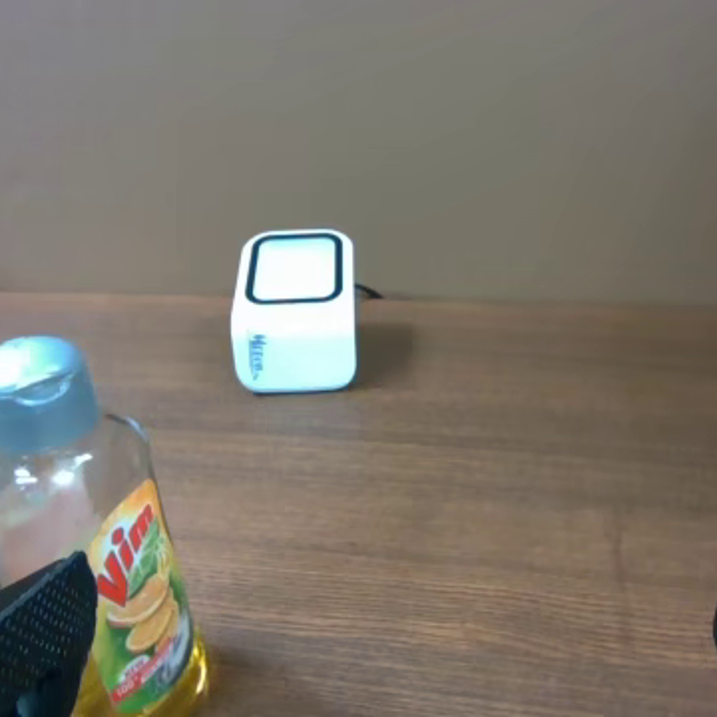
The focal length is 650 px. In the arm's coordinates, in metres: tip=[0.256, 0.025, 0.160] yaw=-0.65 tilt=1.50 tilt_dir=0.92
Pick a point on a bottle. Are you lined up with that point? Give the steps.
Bottle: pixel (68, 498)
Going straight down, the gripper lands: below the picture
Offset right in the picture ≈ -0.105 m
Offset up in the picture ≈ 0.086 m
Picture right, in the arm's axes = (cos(yaw), sin(yaw)) = (cos(-0.65), sin(-0.65)) = (0.796, -0.605)
Picture up, in the arm's axes = (-sin(yaw), cos(yaw)) = (0.605, 0.796)
Move = offset right × picture right + offset up × picture up = -0.105 × (0.796, -0.605) + 0.086 × (0.605, 0.796) = (-0.032, 0.132) m
New position = tip + move = (0.256, 0.025) + (-0.032, 0.132) = (0.224, 0.157) m
Length of the move = √((-0.032)² + 0.132²) = 0.136 m
Lined up (within 0.02 m)? 0.136 ≥ 0.02, so no
